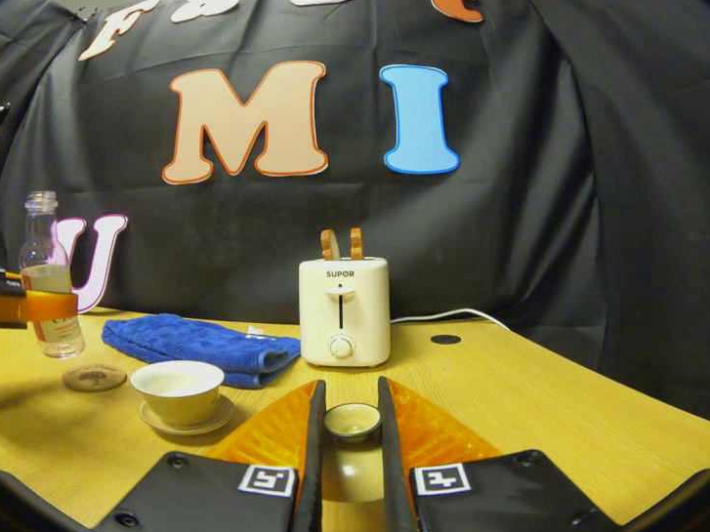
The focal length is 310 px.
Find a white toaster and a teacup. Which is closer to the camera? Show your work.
White toaster: at (343, 285), depth ≈ 41.9 cm
Teacup: at (179, 385), depth ≈ 24.7 cm
Compare the depths: 24.7 < 41.9
Closer to the camera: teacup
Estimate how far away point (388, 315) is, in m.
0.43
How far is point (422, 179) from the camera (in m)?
0.67
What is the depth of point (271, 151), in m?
0.66
